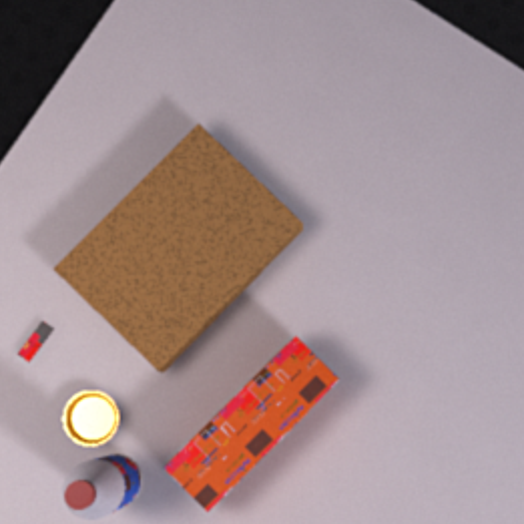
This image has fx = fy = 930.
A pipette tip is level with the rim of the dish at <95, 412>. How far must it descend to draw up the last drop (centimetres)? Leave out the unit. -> 1.4
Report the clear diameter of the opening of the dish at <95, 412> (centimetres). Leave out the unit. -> 6.3
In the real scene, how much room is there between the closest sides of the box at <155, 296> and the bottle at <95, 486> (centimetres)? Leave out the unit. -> 11.2
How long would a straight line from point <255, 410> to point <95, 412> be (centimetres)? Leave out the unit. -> 21.2
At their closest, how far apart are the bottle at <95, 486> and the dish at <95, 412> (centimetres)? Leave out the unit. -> 1.7
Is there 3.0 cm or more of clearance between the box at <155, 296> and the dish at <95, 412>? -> yes
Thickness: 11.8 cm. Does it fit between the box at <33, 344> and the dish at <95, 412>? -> no
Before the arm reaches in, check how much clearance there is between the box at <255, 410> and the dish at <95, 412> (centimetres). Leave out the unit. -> 7.8
